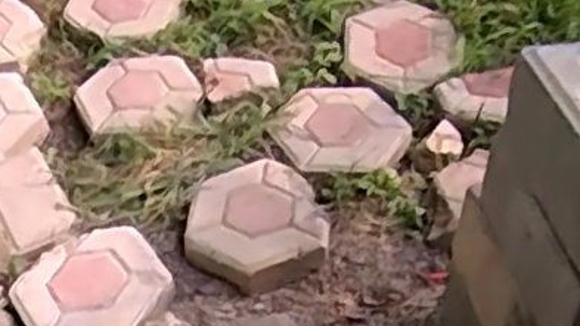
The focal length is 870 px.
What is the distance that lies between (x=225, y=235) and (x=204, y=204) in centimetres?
6.5

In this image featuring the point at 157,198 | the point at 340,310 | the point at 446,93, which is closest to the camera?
the point at 340,310

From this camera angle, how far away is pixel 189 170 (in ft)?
4.320

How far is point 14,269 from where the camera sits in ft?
3.954

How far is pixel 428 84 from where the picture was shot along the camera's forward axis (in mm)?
1432

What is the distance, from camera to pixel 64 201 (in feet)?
4.300

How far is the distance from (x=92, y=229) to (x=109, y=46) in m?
0.409

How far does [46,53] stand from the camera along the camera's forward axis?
1.552 m

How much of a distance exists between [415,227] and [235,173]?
0.896ft

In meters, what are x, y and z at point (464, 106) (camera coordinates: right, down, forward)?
(0.276, -0.088, 1.403)

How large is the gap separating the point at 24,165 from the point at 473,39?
0.766 meters

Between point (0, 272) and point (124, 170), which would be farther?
point (124, 170)

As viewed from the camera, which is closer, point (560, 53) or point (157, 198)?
point (560, 53)

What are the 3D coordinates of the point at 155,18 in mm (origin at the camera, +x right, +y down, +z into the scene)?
(-240, -258, 1573)

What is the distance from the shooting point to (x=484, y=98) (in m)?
1.412

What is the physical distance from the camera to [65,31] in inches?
61.85

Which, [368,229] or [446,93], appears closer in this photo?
[368,229]

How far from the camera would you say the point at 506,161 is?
0.764 metres

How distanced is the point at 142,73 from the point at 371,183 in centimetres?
46.3

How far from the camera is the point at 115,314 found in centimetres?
111.8

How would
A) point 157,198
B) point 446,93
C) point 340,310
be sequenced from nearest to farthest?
point 340,310 → point 157,198 → point 446,93

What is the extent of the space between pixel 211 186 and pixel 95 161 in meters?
0.211

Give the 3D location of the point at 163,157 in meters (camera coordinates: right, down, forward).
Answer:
(-0.194, -0.009, 1.336)
